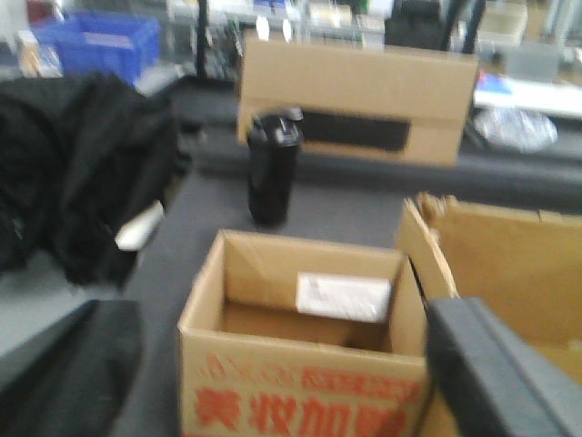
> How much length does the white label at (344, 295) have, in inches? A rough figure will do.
4 inches
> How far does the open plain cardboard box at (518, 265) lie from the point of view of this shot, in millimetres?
515 millimetres
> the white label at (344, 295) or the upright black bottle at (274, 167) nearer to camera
the white label
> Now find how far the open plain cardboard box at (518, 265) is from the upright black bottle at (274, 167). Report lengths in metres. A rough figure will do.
0.34 metres
